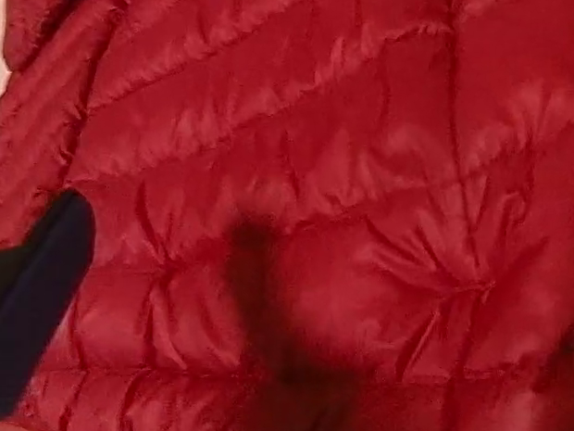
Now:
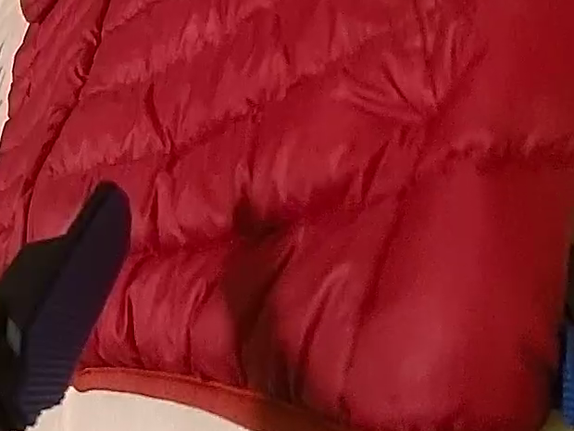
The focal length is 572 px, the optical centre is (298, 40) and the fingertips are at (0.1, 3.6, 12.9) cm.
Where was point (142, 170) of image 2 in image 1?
[135, 280]
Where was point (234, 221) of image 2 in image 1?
[244, 362]
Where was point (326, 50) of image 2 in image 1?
[345, 190]
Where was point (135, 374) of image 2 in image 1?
out of view
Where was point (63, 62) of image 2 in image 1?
[45, 132]
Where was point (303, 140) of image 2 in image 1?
[321, 295]
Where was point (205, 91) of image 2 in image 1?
[201, 203]
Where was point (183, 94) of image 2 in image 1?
[177, 200]
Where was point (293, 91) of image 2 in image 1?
[304, 229]
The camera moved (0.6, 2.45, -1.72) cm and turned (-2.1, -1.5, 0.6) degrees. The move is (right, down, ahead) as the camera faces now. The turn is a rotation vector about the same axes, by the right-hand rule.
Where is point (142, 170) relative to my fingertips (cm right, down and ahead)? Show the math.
Same point in image 1: (135, 280)
Lens distortion: too large to triangulate
Depth by eye ≈ 17.5 cm
Right of the camera ≈ -5.0 cm
Down from the camera ≈ 4.2 cm
From the fingertips = (right, down, depth) - fingertips = (-5.0, 4.2, 17.5) - (0.1, 3.6, 12.9) = (-5.1, 0.6, 4.6) cm
Between the fingers? no
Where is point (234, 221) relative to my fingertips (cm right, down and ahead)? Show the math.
Same point in image 1: (244, 362)
Lens distortion: too large to triangulate
Depth by eye ≈ 13.6 cm
Right of the camera ≈ -1.6 cm
Down from the camera ≈ 4.5 cm
From the fingertips = (right, down, depth) - fingertips = (-1.6, 4.5, 13.6) - (0.1, 3.6, 12.9) = (-1.7, 0.9, 0.7) cm
Between the fingers? maybe
